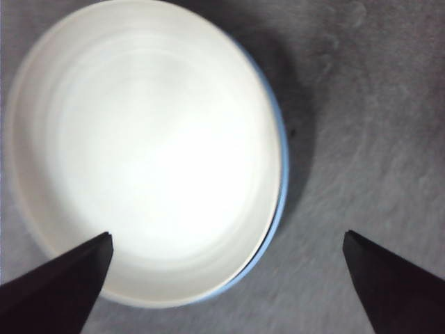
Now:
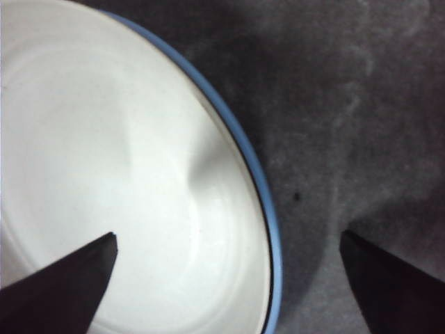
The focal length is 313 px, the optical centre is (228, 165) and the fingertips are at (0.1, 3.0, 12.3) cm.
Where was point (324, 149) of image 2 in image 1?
[310, 97]
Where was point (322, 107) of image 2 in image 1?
[308, 71]
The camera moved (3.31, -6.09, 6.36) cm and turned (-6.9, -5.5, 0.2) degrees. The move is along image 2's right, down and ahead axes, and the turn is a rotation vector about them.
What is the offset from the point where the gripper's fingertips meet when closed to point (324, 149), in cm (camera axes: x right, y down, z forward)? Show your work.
Same point in image 1: (310, 97)
Lens distortion: small
Without the rotation = (310, 97) rotated by (6.9, 5.5, -0.2) degrees = (346, 53)
Parallax in y = 53 − 149 = -96 px
Pixels from centre = 53 − 165 = -112 px
Depth = (focal length × move down − pixels from centre × move ahead) ÷ parallax = (313 × (-6.09) − (-112) × 6.36) ÷ (-96) = (-1906.17 − (-712.32)) ÷ (-96) = -1193.85 ÷ (-96) = 12.4 cm
Right of the camera = (x − centre x) × depth ÷ focal length = (324 − 228) × 12.4 ÷ 313 = 3.8 cm
Down from the camera = (y − centre y) × depth ÷ focal length = (149 − 165) × 12.4 ÷ 313 = -0.6 cm
From the fingertips = (right, down, depth) − fingertips = (3.8, -0.6, 12.4) − (0.1, 3.0, 12.3) = (3.7, -3.6, 0.1) cm
Between the fingers? no
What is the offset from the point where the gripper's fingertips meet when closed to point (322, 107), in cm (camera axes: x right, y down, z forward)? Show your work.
Same point in image 1: (308, 71)
Lens distortion: small
Without the rotation = (308, 71) rotated by (6.9, 5.5, -0.2) degrees = (345, 24)
Parallax in y = 24 − 107 = -83 px
Pixels from centre = 24 − 165 = -141 px
Depth = (focal length × move down − pixels from centre × move ahead) ÷ parallax = (313 × (-6.09) − (-141) × 6.36) ÷ (-83) = (-1906.17 − (-896.76)) ÷ (-83) = -1009.41 ÷ (-83) = 12.2 cm
Right of the camera = (x − centre x) × depth ÷ focal length = (322 − 228) × 12.2 ÷ 313 = 3.7 cm
Down from the camera = (y − centre y) × depth ÷ focal length = (107 − 165) × 12.2 ÷ 313 = -2.3 cm
From the fingertips = (right, down, depth) − fingertips = (3.7, -2.3, 12.2) − (0.1, 3.0, 12.3) = (3.6, -5.3, -0.1) cm
Between the fingers? no
